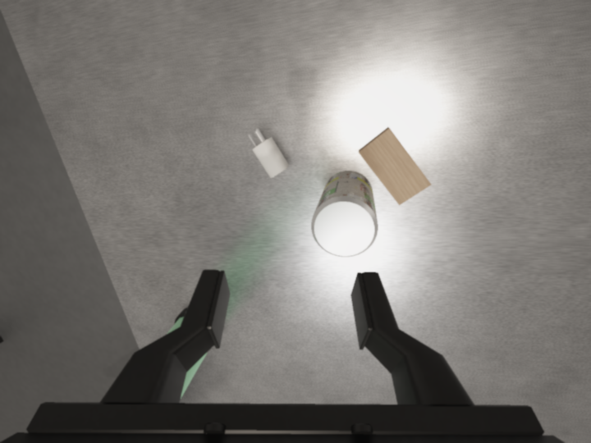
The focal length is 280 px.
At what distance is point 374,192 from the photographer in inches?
14.77

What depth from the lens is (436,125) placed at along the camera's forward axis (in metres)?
0.33

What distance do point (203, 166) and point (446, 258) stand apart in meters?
0.37

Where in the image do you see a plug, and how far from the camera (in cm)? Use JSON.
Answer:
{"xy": [269, 155], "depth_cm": 35.6}

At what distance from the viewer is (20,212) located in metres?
1.76

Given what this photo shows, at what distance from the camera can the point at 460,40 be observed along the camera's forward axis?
295 mm

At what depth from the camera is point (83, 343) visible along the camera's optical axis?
7.082ft

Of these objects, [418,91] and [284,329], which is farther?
[284,329]

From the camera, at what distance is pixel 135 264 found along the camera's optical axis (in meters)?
0.52

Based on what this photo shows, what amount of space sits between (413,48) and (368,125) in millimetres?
89

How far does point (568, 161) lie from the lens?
1.039 ft

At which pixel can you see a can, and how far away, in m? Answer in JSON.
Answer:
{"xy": [345, 216], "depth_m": 0.268}

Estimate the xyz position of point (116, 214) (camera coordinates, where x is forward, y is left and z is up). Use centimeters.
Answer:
(48.1, 30.8, 1.2)

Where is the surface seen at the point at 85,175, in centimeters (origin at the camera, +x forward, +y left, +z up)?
(46.3, 34.9, 7.6)

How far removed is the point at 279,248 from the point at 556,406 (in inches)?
20.08

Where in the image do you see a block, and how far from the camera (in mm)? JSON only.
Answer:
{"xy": [394, 166], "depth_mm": 336}

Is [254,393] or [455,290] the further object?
[254,393]

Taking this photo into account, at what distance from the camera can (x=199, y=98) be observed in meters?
0.38

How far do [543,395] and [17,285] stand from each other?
2923mm

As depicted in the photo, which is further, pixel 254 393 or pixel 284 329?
pixel 254 393
